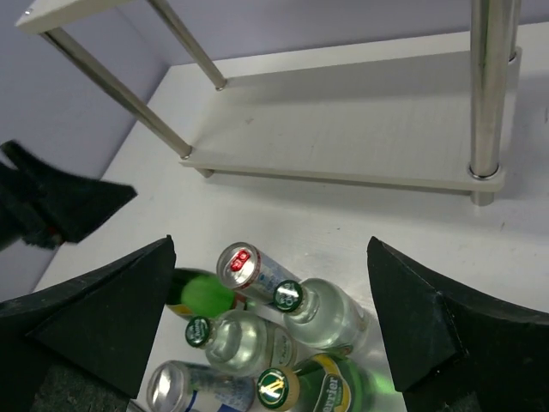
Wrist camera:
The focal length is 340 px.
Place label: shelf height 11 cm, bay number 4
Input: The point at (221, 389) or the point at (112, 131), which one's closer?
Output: The point at (221, 389)
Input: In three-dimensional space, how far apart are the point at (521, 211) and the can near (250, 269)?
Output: ~12.3 inches
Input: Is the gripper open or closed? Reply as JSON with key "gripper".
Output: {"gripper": "open"}
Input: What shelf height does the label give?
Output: The label gives a shelf height of 11 cm.
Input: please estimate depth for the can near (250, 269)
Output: ~13.7 inches
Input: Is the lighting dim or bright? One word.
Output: Dim
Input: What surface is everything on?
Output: A plain white tabletop
